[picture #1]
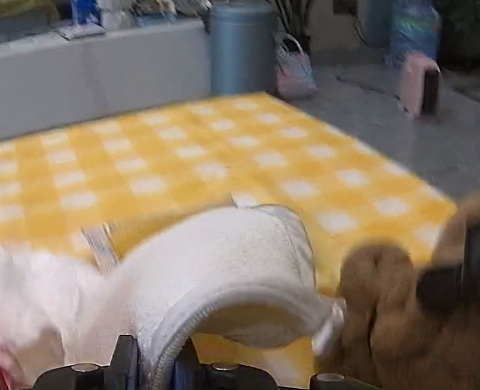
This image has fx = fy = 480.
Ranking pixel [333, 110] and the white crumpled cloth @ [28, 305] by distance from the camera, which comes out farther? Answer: Pixel [333, 110].
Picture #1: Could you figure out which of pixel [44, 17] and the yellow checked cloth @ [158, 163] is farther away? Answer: Pixel [44, 17].
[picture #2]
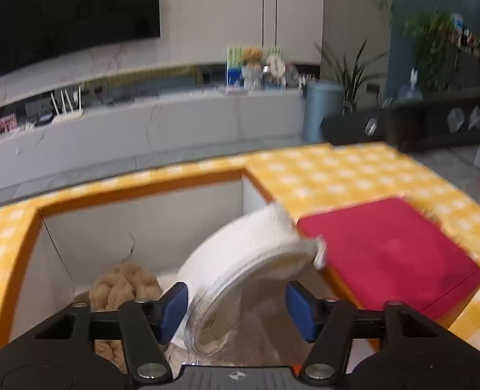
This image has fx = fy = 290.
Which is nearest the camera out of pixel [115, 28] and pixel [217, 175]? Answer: Pixel [217, 175].
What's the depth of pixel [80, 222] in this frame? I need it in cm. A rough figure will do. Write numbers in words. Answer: Twenty-four centimetres.
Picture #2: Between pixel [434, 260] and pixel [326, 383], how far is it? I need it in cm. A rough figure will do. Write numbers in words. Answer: Fifteen centimetres.
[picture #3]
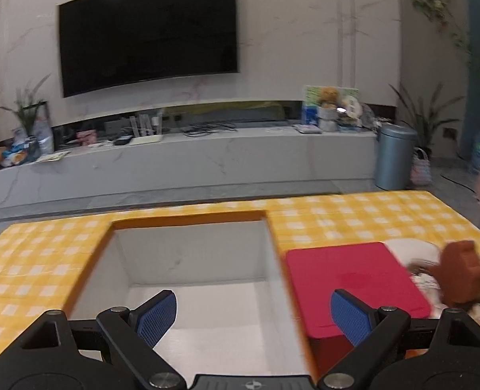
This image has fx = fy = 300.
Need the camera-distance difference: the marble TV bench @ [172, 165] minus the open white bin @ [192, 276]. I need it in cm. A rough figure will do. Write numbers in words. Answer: One hundred thirty-two centimetres.
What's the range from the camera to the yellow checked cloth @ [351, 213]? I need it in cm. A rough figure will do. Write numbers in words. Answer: Fifty-nine centimetres.
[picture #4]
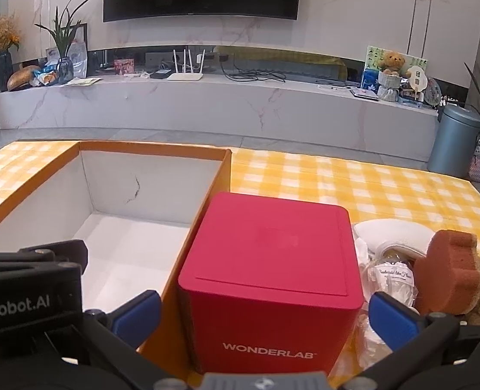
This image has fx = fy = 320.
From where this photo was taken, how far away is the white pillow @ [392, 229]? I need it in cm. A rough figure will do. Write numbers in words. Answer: Thirty-seven centimetres.
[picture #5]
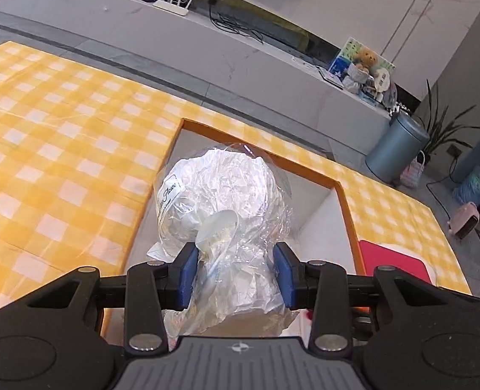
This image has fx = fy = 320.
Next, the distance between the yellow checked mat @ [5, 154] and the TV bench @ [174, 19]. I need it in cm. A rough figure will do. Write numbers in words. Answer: One hundred forty centimetres.
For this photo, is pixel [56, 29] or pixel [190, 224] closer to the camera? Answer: Pixel [190, 224].
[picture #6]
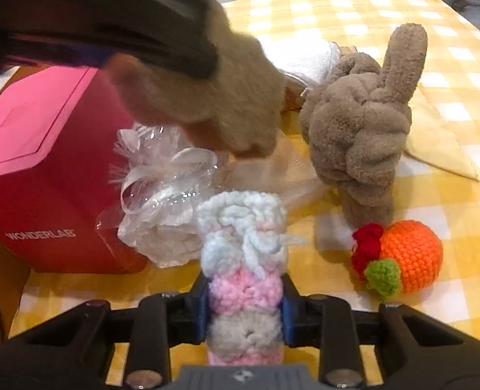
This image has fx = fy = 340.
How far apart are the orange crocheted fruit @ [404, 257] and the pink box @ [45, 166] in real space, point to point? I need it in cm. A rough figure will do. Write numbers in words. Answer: Nineteen centimetres.
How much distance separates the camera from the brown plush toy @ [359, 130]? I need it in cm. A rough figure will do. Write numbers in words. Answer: Fifteen centimetres.
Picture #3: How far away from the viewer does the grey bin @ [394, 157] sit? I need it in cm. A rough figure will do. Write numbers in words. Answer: One hundred fifty-seven centimetres.
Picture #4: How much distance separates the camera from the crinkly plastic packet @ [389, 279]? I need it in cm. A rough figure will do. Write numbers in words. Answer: Twenty-four centimetres.
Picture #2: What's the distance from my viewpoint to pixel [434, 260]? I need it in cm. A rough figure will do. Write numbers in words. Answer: Sixteen centimetres.
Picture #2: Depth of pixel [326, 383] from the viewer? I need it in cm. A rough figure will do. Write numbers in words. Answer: Five centimetres.
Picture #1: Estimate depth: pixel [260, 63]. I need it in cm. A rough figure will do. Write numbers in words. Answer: One hundred sixty-two centimetres.
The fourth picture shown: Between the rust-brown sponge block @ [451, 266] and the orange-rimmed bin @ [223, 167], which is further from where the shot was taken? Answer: The orange-rimmed bin.
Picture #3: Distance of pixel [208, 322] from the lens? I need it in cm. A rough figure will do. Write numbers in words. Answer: Thirty-four centimetres.
